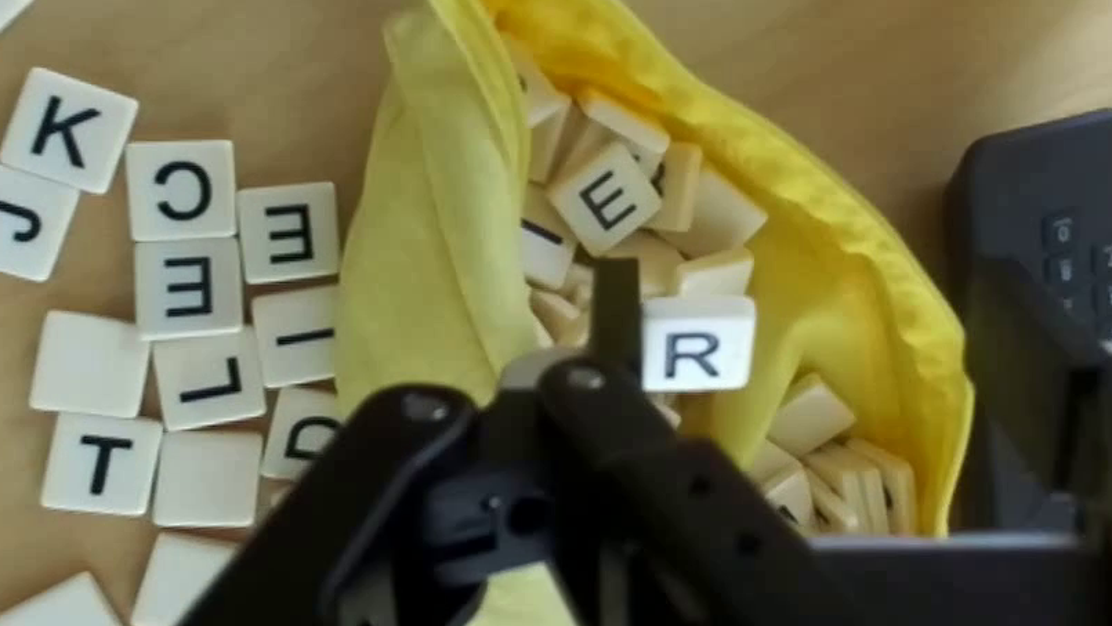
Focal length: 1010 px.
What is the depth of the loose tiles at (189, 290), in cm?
19.8
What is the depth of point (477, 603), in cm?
12.1
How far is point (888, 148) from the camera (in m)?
0.24
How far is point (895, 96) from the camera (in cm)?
24.4
